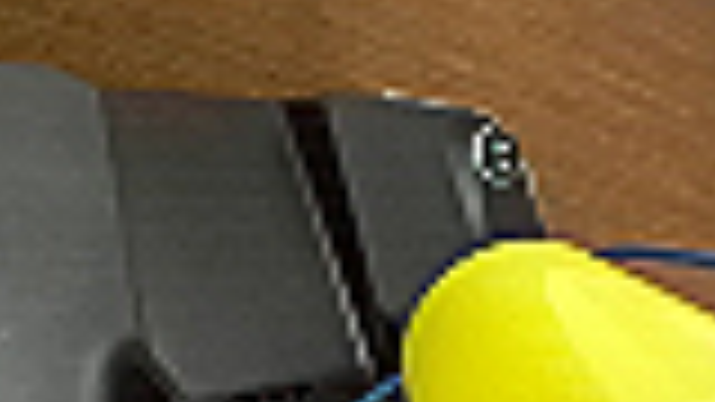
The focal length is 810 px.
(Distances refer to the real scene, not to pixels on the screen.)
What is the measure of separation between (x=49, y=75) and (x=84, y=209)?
0.317ft

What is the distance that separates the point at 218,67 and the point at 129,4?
0.342 feet

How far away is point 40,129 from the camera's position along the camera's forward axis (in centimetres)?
49.3

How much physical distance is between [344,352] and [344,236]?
9.2 centimetres

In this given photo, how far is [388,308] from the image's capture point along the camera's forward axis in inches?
24.56

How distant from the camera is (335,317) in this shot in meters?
0.62

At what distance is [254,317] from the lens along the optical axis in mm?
583

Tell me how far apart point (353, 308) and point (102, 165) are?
226 mm

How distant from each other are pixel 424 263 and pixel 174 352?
22.7cm

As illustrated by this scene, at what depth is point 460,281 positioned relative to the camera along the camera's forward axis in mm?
218

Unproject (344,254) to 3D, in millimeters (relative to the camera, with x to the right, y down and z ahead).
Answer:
(-11, 42, 640)

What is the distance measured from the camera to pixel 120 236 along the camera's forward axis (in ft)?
1.62

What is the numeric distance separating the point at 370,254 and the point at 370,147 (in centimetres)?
9.9

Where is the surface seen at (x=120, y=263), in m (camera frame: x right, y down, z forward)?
(-0.144, 0.038, 0.486)

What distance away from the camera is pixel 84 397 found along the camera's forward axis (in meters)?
0.45

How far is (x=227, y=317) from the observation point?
0.57m

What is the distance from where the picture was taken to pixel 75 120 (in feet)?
1.68

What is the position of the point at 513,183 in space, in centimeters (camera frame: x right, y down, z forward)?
(14.6, -1.7, 77.3)
